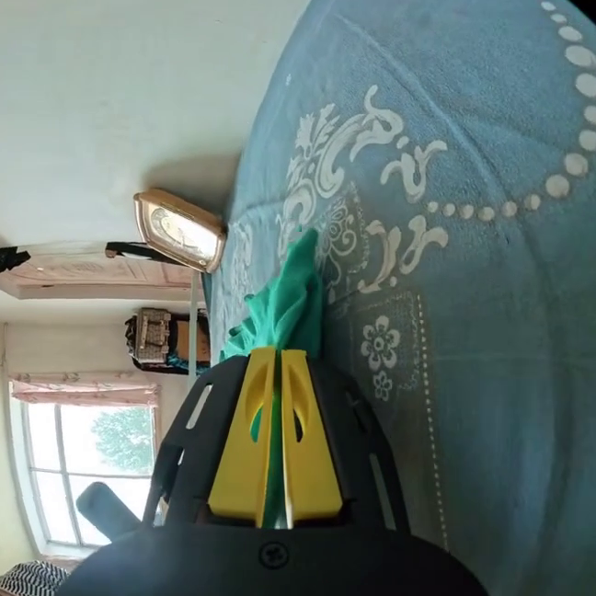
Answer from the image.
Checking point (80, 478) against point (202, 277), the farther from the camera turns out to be point (80, 478).
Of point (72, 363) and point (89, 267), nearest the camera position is point (89, 267).
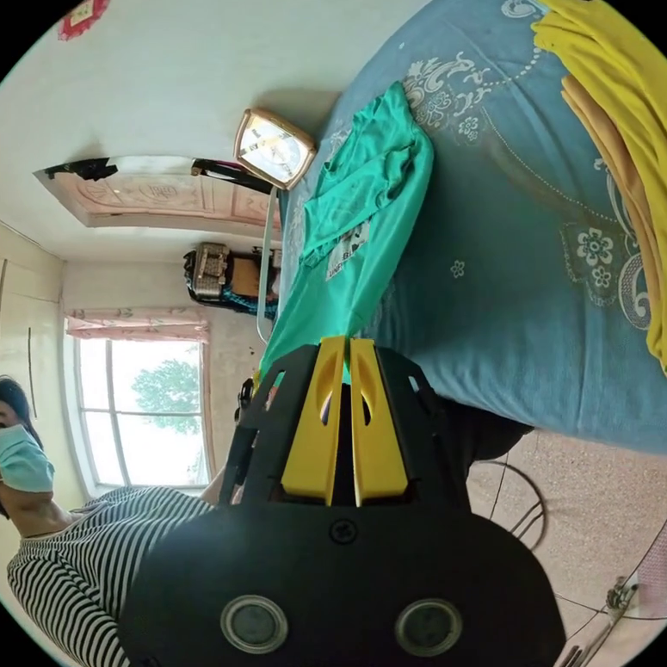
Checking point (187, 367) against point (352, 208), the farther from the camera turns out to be point (187, 367).
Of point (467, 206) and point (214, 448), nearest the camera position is point (467, 206).
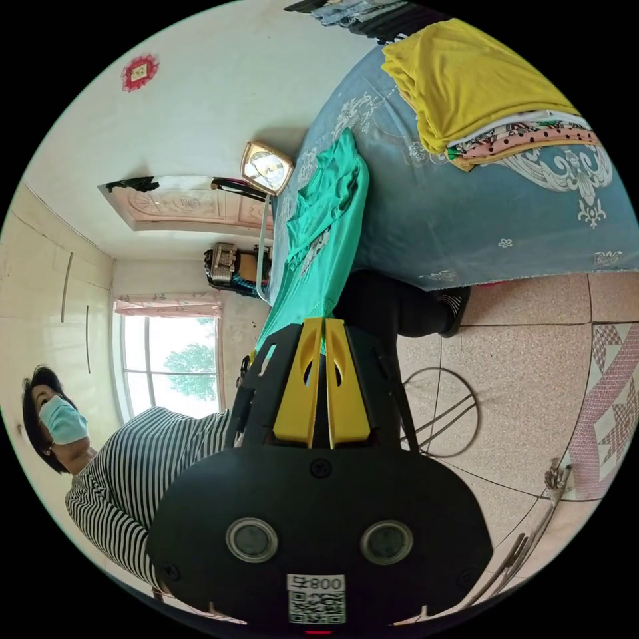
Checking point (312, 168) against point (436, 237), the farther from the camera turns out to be point (312, 168).
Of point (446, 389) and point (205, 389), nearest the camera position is point (446, 389).
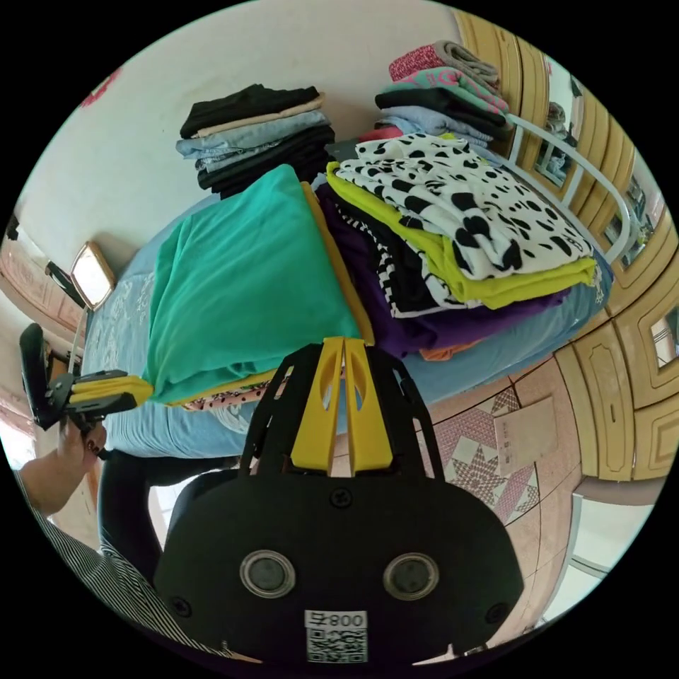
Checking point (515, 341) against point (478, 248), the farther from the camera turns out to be point (515, 341).
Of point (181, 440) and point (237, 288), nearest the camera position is point (237, 288).
